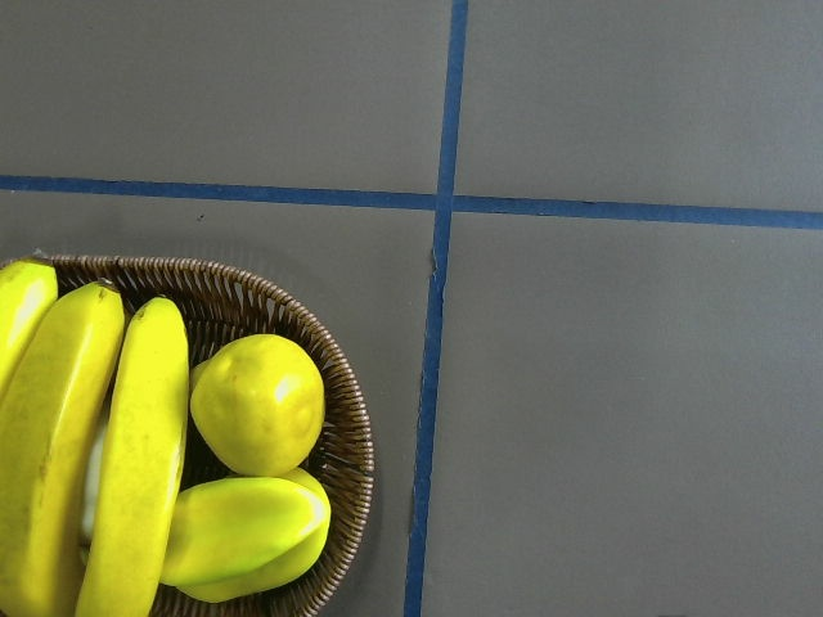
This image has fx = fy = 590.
1. distance from camera to the rounder yellow fruit at column 259, row 404?
29.4cm.
2. is the rounder yellow fruit at column 259, row 404 thinner than 9cm across
Yes or no?
Yes.
